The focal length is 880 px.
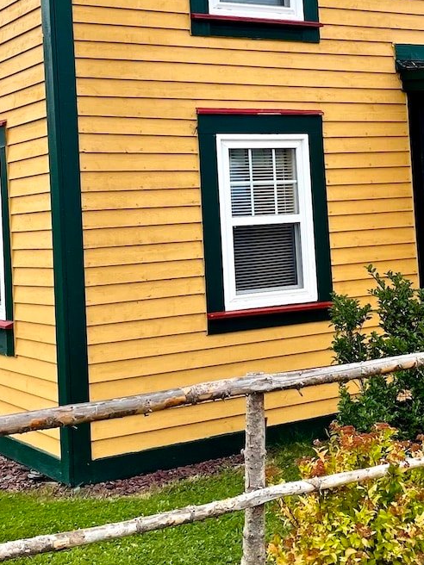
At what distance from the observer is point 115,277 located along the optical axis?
7.52m

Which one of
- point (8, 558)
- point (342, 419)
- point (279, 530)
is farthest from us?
point (342, 419)

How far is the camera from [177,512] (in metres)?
4.03

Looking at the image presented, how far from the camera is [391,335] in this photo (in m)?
6.77

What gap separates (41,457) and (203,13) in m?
4.19

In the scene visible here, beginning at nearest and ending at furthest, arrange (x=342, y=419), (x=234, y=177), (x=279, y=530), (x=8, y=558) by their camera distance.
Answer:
(x=8, y=558) < (x=279, y=530) < (x=342, y=419) < (x=234, y=177)

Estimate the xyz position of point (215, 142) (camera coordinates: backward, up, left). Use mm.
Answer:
(-7998, 1290, -35)

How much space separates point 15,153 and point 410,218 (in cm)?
406

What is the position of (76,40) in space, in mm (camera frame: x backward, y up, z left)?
(-7274, 2033, 1144)

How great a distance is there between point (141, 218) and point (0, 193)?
1581 mm

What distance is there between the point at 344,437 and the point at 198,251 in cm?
346

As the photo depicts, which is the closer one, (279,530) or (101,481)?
(279,530)

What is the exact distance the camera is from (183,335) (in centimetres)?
788

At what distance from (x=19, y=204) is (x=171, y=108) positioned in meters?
1.63

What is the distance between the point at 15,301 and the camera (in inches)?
325

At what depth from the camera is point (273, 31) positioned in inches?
324

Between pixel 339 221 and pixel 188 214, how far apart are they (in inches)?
66.1

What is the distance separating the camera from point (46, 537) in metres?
3.67

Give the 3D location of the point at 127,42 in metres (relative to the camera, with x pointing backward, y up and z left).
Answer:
(-7.53, 2.09, 0.74)

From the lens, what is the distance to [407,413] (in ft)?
21.2

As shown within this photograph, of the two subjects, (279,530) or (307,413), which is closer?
(279,530)

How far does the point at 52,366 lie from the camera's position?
7643 millimetres
